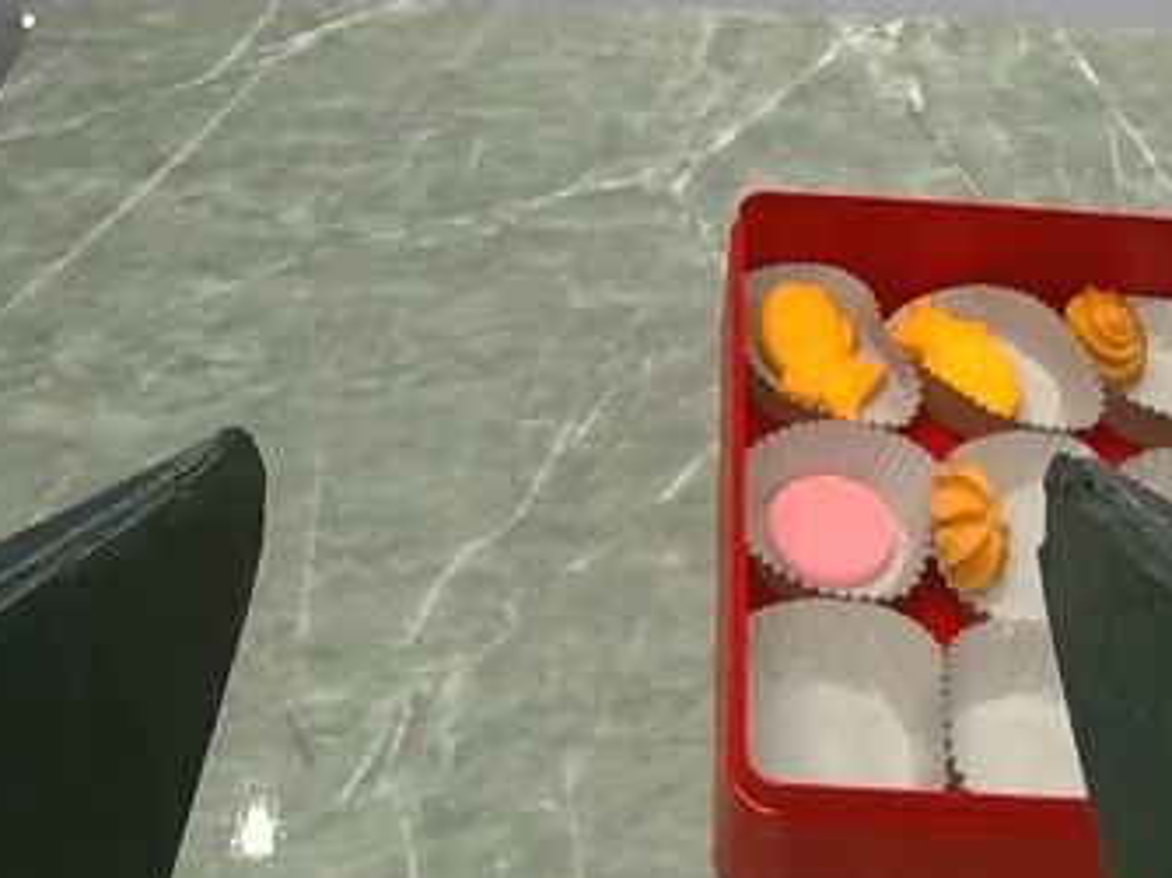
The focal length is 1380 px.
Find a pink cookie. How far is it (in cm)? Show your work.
Location: (834, 533)
Opposite edges: (788, 485), (879, 576)
Apparent span = √((879 - 788)² + (576 - 485)²) = 129 px
Physical span ≈ 4.6 cm
Distance from the camera = focal length × physical span / apparent span = 1380 × 4.6 / 129 = 49.2 cm
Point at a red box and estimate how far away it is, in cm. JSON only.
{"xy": [820, 848], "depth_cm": 35.9}
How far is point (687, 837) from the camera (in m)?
0.399
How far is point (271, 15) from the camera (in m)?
0.705
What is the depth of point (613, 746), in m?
0.418
